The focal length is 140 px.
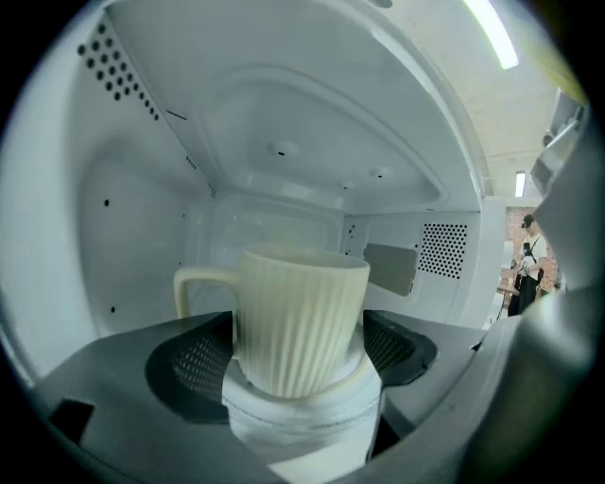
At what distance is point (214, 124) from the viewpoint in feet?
0.290

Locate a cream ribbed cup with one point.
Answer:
(301, 318)

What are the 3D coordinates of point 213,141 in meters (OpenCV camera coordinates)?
(-0.089, -0.101, 0.112)

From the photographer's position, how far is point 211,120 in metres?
0.083

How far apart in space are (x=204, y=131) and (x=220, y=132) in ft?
0.051

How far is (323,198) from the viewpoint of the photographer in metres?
0.262

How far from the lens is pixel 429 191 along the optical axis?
5.45 inches

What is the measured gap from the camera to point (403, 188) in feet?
0.507

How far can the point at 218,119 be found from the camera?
0.084 meters

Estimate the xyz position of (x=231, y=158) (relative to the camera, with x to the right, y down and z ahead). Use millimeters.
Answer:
(-86, -101, 148)

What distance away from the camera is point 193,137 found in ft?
0.330

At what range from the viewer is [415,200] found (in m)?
0.173
